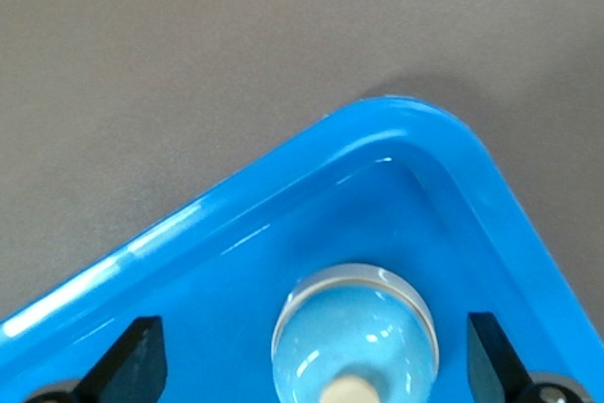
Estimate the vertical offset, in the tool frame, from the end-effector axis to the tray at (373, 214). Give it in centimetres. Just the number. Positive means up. 2.4
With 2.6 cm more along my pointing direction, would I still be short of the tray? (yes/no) Yes.
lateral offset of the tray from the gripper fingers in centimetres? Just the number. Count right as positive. 2.1
